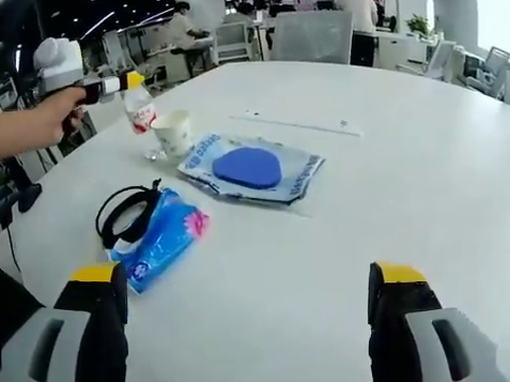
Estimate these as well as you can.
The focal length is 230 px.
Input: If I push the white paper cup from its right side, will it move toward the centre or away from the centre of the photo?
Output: Away from the centre
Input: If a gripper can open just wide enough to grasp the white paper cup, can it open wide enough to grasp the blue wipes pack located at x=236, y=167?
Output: No
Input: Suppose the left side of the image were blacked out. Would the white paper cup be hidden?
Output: Yes
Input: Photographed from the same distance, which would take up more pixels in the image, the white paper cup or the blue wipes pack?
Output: The blue wipes pack
